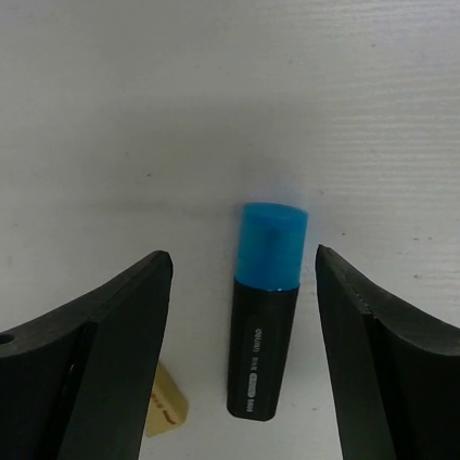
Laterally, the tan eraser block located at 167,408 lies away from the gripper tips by 3.7 cm to the left.
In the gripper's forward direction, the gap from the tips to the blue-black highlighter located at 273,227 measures 1.7 cm.
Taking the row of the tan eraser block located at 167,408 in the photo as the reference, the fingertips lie above it.
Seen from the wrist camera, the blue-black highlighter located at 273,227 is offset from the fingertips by 1.1 cm to the right.
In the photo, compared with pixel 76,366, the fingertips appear higher.
